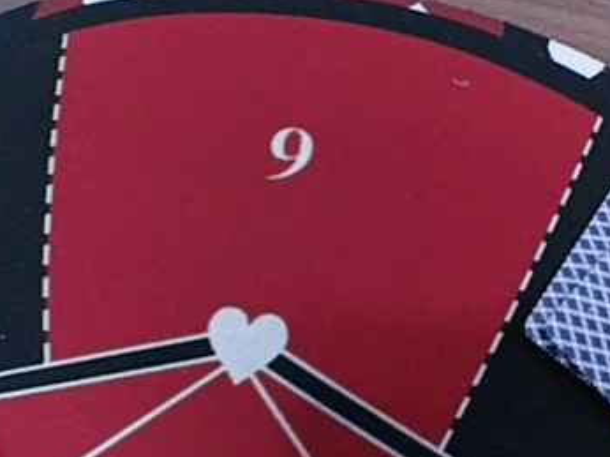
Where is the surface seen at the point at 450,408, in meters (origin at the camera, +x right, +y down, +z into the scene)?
(0.029, 0.036, 0.113)

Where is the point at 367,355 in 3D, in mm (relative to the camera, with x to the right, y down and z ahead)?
(12, 26, 118)

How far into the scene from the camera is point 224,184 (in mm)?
133

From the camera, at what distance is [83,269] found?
12.9 centimetres

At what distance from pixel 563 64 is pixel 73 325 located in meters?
0.132

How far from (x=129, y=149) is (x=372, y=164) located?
0.188 feet

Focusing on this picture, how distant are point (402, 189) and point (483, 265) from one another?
2.4 cm

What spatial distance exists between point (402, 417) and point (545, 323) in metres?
0.035

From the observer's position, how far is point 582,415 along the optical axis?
11.0 centimetres

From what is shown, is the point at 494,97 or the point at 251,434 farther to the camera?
the point at 494,97

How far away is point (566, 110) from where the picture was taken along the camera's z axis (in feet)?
0.438

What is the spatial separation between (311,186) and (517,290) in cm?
5.0

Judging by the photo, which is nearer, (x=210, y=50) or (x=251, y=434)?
(x=251, y=434)

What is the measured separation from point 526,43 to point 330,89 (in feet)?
0.169

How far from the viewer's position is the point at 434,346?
118 mm

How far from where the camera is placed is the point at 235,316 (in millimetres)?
123

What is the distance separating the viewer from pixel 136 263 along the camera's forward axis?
0.128 metres

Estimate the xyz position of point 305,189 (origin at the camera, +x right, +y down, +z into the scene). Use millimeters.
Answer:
(0, -8, 131)

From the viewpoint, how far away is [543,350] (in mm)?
114

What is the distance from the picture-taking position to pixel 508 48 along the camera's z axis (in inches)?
5.52

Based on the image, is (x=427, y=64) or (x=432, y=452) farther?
(x=427, y=64)
